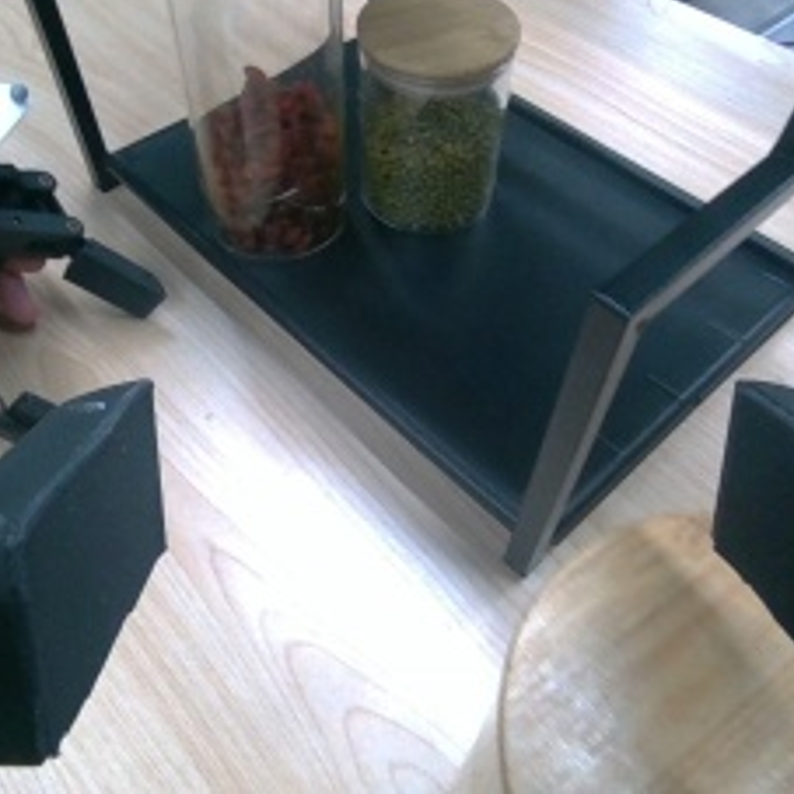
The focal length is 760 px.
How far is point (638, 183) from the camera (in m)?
0.381
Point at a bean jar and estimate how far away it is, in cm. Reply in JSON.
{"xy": [435, 33], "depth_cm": 30.7}
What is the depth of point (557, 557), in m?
0.275
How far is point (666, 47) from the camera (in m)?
0.483
